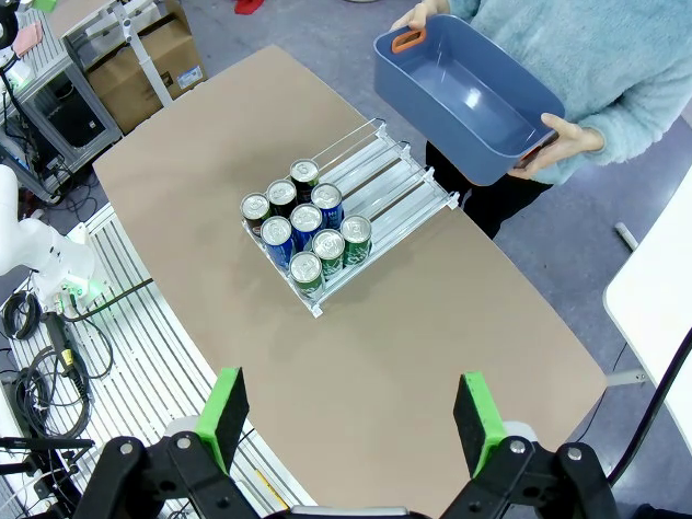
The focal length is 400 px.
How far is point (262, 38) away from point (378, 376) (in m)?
2.220

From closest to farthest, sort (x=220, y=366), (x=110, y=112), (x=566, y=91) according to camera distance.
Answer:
(x=566, y=91) → (x=220, y=366) → (x=110, y=112)

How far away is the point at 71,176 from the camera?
5.791 feet

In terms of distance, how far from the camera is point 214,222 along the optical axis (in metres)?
0.796

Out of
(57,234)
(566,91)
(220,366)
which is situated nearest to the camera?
(566,91)

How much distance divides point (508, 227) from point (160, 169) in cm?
154.4

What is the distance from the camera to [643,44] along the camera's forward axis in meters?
0.405

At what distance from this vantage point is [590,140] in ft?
1.715

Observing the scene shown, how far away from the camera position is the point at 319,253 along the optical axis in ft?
2.048

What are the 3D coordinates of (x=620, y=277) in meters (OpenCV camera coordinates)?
(0.638, 0.037, 0.760)

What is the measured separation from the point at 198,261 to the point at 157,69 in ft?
5.072

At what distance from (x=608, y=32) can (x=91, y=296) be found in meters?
1.230

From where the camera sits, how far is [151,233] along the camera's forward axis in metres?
0.789

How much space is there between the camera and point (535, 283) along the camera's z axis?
5.561 ft

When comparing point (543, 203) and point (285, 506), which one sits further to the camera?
point (543, 203)

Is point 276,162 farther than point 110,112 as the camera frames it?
No

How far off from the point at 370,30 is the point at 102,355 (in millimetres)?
2271

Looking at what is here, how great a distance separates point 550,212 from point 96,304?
6.448ft

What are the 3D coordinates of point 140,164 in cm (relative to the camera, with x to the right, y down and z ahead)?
(-49.8, -23.3, 85.1)

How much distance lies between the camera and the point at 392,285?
2.461ft

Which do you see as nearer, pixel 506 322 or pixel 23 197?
pixel 506 322

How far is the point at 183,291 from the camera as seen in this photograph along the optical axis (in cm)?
74.7

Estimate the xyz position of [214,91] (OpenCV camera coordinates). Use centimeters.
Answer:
(-34.2, -43.9, 92.3)
